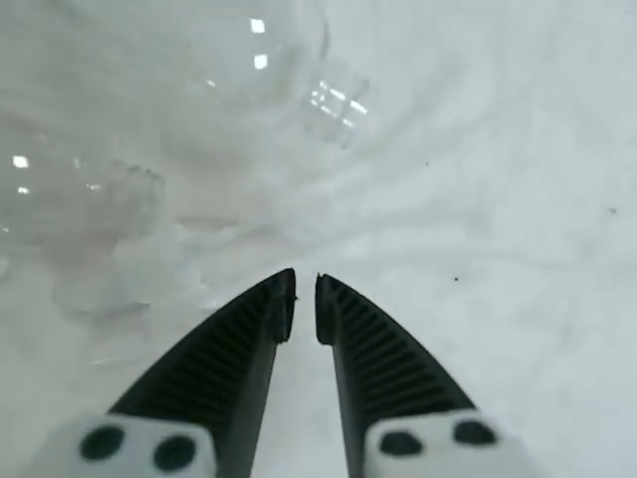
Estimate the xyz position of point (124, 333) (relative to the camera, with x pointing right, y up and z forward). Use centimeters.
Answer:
(-7.2, -3.4, 16.2)

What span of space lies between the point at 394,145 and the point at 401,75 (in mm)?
21

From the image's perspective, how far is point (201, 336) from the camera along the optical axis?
0.351 ft

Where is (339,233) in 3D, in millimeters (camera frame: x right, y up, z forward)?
(5, 2, 149)

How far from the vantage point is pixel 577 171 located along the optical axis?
0.463 ft

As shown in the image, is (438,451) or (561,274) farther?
(561,274)

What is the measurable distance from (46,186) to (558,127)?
0.536ft

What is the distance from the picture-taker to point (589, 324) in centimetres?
15.7

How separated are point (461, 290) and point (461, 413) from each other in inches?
3.04

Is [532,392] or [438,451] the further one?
[532,392]

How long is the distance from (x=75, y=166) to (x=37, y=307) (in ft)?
0.178

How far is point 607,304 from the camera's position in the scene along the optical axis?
155 millimetres

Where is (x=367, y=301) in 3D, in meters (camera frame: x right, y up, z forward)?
(0.012, -0.017, 0.126)

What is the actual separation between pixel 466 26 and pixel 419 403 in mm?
105

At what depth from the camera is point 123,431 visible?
75 mm

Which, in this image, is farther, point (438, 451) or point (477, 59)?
point (477, 59)

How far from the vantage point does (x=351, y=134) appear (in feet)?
0.458

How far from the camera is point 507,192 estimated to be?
0.472ft

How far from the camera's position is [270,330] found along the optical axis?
12.0 centimetres

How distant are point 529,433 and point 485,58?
0.447 feet

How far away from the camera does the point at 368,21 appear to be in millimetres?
130
